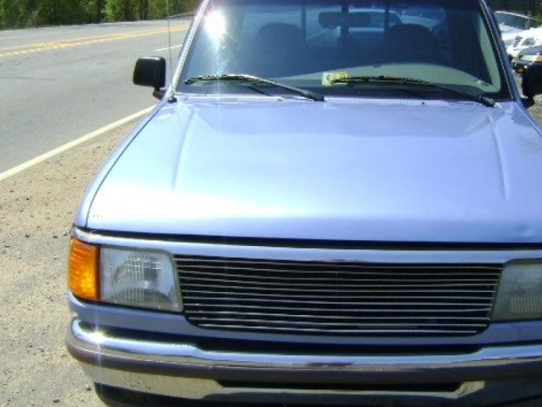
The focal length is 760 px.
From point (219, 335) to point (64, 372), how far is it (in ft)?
5.08

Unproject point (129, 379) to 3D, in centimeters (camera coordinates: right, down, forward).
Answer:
(-47, 58, 251)

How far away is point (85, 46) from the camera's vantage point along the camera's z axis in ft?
79.6

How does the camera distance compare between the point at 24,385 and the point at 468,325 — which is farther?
the point at 24,385

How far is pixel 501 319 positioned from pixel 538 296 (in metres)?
0.15

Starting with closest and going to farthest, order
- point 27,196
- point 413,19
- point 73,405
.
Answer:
point 73,405
point 413,19
point 27,196

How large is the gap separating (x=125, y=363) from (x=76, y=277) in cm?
37

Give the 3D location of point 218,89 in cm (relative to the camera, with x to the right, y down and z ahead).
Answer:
(-26, -57, 378)

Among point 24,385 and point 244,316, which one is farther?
point 24,385

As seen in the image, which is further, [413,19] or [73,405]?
[413,19]

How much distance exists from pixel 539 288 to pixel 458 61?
185 centimetres

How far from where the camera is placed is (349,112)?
3403mm

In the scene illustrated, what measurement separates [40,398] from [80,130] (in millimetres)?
7008

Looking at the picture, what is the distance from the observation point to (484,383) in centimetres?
240

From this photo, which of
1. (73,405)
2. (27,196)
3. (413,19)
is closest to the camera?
(73,405)

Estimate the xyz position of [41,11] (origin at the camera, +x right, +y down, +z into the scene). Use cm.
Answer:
(-1612, -1350, 5432)

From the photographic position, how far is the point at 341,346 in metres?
2.44

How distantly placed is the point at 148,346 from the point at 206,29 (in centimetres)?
213

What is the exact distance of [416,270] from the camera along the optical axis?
7.81 ft

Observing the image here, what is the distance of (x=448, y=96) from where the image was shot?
3701 mm

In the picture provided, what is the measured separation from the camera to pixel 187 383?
8.07 ft

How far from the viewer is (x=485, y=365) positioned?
2380 millimetres

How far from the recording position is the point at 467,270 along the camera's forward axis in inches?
94.0
